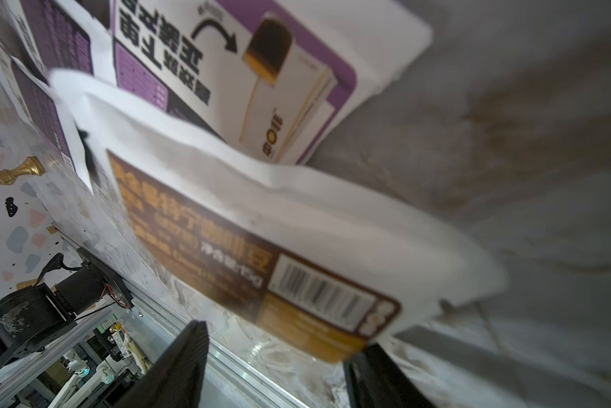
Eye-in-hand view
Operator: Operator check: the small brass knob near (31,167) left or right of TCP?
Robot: left
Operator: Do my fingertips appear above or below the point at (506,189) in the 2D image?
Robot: below
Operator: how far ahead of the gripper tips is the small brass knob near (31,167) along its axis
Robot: approx. 0.260 m
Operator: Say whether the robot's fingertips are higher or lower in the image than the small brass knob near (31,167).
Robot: lower
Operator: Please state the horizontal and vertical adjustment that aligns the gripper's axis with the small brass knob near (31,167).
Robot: left 0.362 m / down 0.027 m
